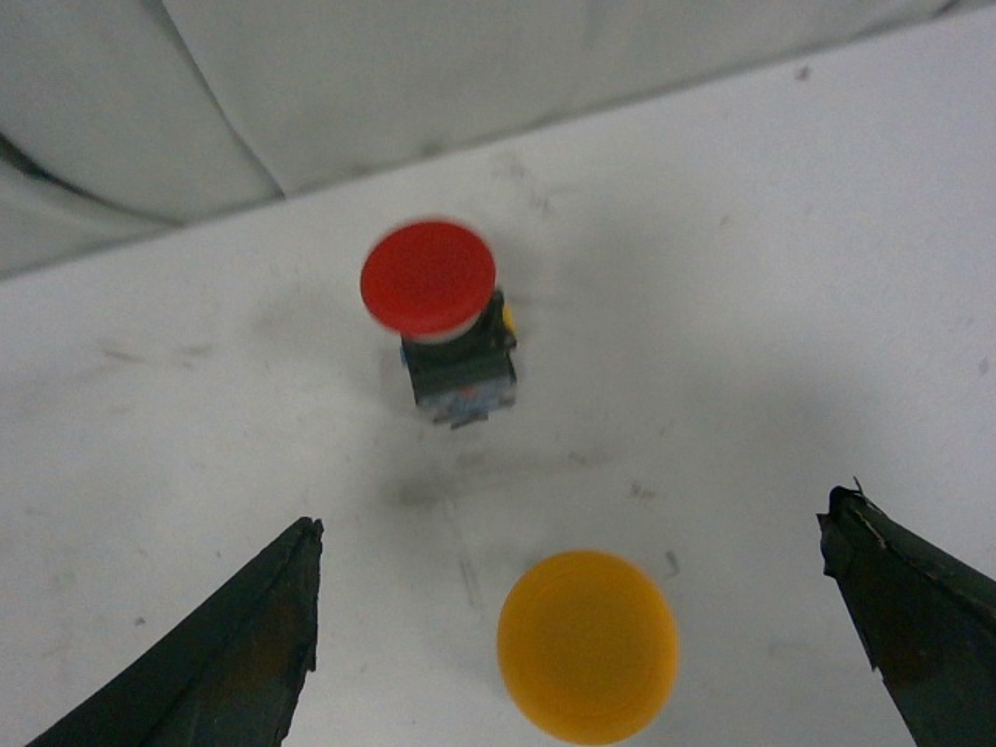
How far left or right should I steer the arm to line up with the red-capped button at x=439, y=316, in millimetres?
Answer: Roughly 24 mm to the left for the red-capped button at x=439, y=316.
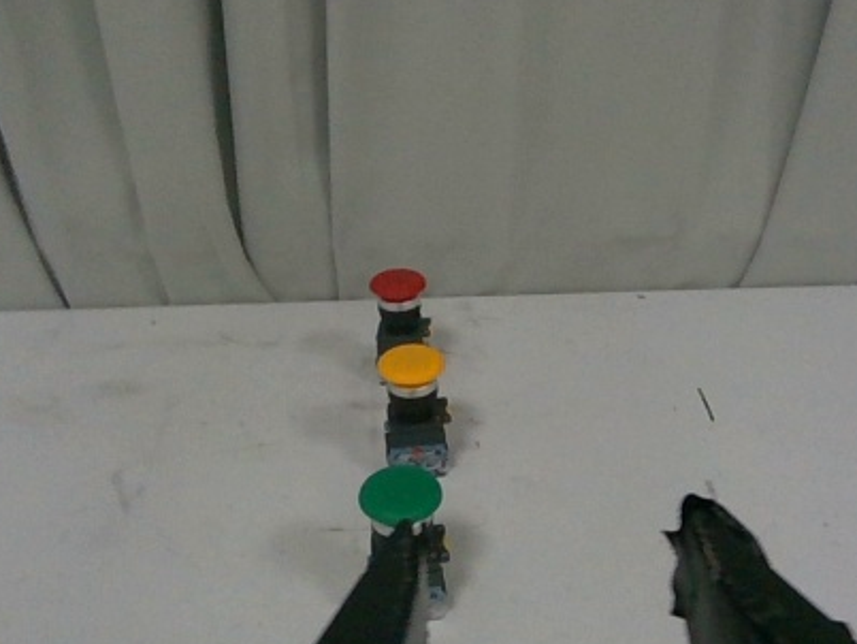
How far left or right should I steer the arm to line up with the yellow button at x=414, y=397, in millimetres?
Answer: Roughly 27 mm to the left for the yellow button at x=414, y=397.
